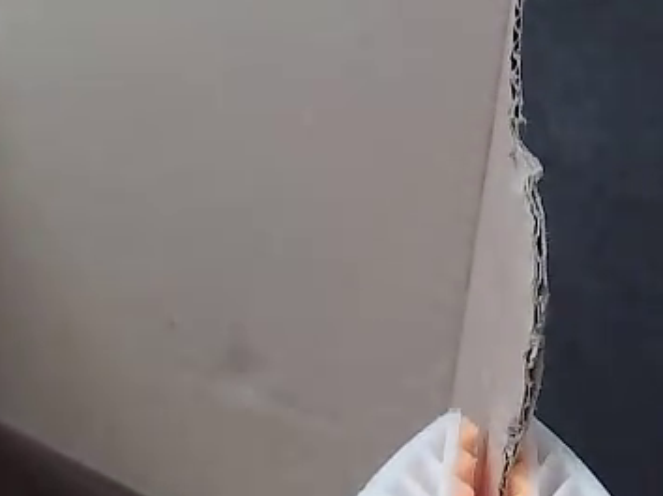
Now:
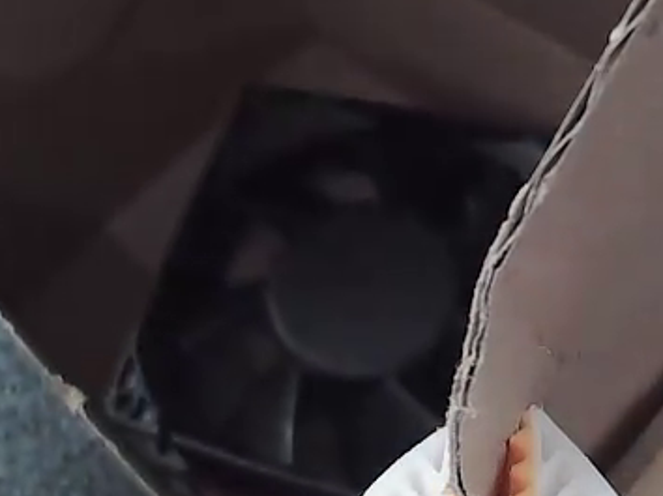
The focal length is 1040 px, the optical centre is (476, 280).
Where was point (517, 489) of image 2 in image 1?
moved
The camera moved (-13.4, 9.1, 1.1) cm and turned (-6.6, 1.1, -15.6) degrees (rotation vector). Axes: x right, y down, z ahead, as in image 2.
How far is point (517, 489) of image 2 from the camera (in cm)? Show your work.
Match in image 1: it moved, so can't triangulate
Estimated depth ~ 13.2 cm
